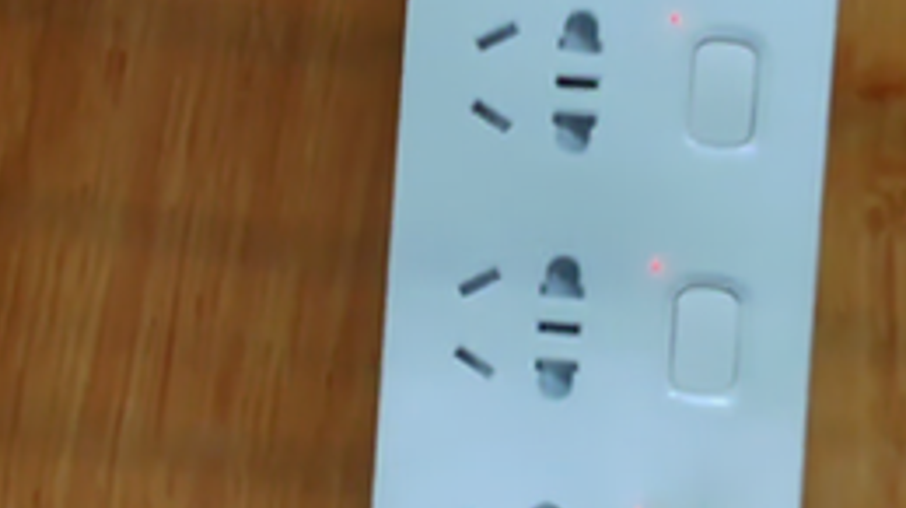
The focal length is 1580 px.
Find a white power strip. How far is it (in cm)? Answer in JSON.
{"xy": [620, 15], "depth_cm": 27.0}
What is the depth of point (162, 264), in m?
0.300
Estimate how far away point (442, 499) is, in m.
0.271
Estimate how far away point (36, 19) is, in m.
0.299
